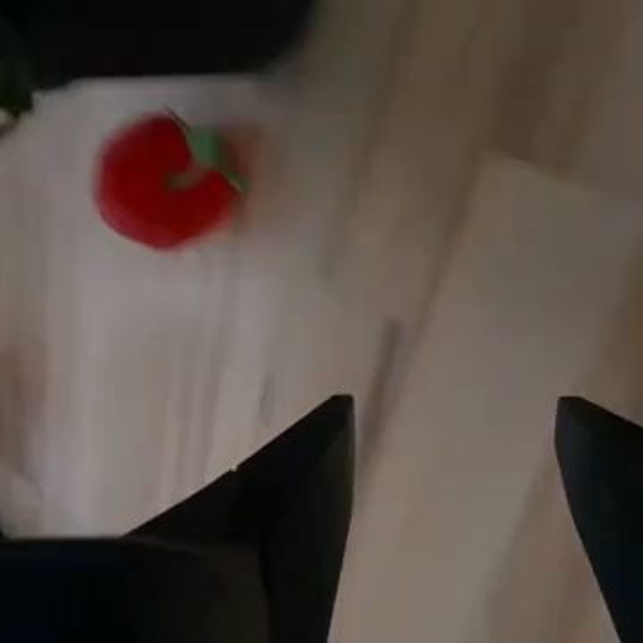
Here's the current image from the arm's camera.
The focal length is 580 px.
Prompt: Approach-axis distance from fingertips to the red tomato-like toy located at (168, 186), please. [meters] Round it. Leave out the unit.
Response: 0.07

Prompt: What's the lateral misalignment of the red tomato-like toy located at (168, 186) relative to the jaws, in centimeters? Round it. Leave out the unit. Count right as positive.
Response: -8

